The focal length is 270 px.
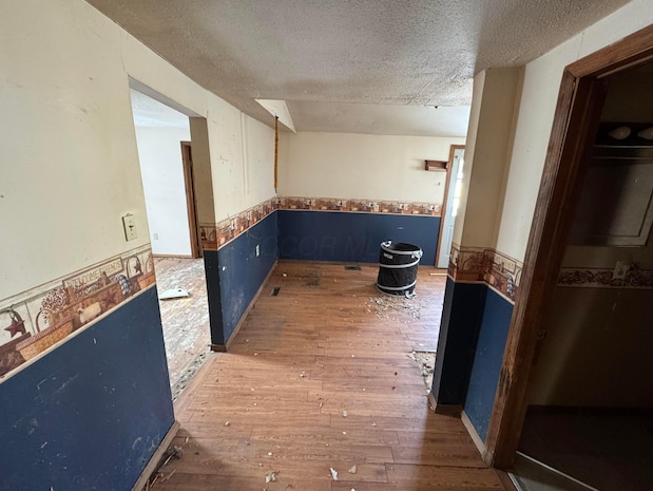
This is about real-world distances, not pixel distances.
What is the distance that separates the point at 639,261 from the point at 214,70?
102 inches

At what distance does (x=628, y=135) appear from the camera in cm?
129

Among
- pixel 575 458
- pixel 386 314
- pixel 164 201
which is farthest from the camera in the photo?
pixel 164 201

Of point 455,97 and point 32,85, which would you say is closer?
point 32,85

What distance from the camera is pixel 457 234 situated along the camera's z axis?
167 centimetres

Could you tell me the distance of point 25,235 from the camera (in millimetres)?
810

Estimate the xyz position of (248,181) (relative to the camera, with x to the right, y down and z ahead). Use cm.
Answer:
(-82, -68, 290)

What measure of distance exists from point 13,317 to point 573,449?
105 inches

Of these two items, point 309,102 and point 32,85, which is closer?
point 32,85

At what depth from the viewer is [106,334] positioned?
1.11 meters

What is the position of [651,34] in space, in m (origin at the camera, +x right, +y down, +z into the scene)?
(0.96, -0.62, 0.79)

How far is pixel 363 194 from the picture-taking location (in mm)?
4471

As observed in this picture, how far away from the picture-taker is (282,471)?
1448mm

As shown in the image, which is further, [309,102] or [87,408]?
[309,102]

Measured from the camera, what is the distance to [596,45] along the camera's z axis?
97 centimetres

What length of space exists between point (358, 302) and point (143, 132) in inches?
162

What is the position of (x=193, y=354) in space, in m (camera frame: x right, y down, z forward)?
(-1.15, 0.95, 2.38)

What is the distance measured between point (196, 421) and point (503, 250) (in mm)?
2114

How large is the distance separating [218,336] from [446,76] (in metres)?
2.52

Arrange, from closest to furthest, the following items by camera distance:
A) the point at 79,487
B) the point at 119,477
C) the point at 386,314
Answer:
the point at 79,487
the point at 119,477
the point at 386,314

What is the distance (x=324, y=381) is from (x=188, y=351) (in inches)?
49.7

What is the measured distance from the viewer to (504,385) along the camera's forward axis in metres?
1.37

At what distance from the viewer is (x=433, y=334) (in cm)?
276
